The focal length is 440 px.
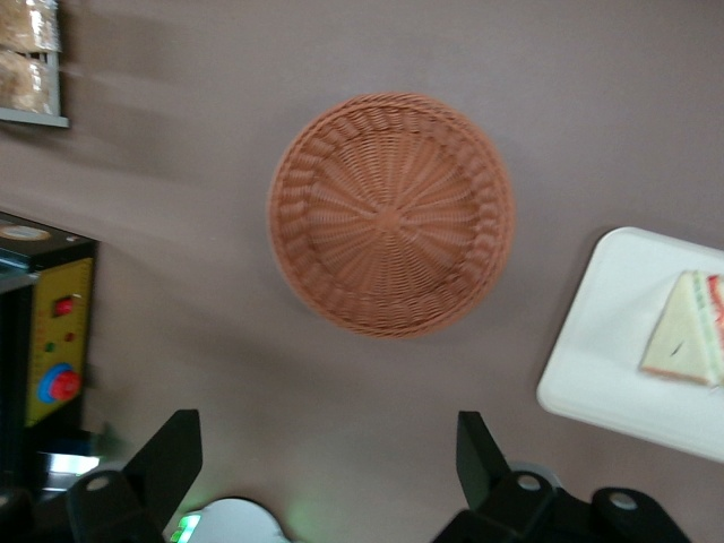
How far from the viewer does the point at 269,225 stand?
541 mm

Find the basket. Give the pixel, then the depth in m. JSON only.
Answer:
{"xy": [390, 216], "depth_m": 0.566}

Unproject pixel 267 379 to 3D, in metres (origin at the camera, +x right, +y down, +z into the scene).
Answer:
(-0.147, 0.154, 0.660)

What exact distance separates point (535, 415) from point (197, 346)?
505mm

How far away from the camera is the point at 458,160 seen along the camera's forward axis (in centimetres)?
53.3

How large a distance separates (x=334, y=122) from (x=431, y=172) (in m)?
0.13

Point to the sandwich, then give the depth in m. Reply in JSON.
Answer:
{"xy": [684, 345], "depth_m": 0.564}

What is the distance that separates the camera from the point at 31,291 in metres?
0.54

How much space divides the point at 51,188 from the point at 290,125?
14.42 inches

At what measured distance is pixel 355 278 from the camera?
0.59 metres

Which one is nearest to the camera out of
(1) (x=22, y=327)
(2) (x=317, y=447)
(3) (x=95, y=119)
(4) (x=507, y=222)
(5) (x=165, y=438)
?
(5) (x=165, y=438)

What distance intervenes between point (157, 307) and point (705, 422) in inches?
30.89

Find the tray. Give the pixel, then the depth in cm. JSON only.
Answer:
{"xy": [617, 362], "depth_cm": 58.2}

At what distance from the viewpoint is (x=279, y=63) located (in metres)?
0.55

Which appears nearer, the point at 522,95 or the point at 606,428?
the point at 522,95

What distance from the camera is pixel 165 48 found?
560 mm

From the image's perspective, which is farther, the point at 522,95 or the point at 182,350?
the point at 182,350

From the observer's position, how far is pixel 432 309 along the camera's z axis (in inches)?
22.16

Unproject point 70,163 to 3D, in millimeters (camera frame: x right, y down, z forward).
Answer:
(-415, -160, 614)

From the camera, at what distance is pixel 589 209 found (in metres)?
0.54
